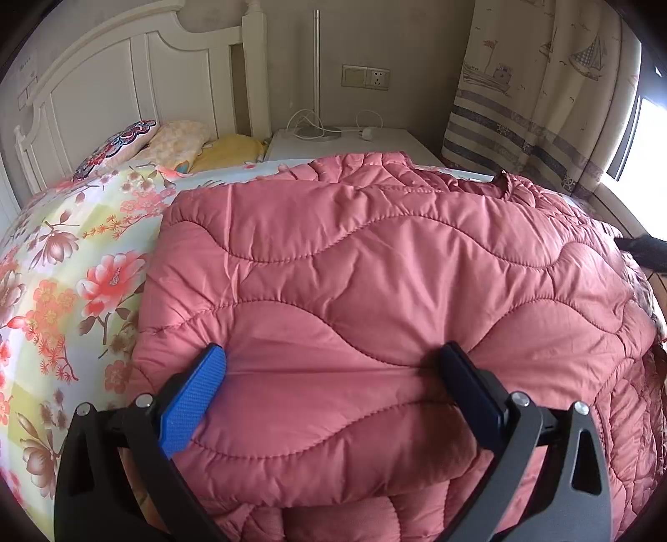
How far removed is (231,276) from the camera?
11.9 centimetres

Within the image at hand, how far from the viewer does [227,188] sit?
146 millimetres

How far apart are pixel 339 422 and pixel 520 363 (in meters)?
0.090

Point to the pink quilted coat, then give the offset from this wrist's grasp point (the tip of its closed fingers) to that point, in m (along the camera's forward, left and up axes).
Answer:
[375,300], offset (-0.021, -0.019, 0.024)

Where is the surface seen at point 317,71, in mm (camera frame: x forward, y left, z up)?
(628, 46, 651)

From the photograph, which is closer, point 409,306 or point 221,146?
point 409,306

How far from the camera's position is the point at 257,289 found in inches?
4.59

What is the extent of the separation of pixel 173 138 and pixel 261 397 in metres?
0.814

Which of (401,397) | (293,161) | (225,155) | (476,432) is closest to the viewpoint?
(476,432)

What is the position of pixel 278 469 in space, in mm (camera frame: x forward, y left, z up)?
(75, 20, -72)

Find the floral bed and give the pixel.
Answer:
[63,292]

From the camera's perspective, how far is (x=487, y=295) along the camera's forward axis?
110 mm

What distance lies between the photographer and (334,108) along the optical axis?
76.1 centimetres

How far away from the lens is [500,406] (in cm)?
6.1

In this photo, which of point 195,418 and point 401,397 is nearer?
point 195,418

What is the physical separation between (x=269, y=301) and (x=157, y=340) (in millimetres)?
59

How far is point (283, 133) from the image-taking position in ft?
2.486

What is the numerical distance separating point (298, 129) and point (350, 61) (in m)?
0.314

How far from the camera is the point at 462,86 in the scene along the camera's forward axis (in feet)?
1.741
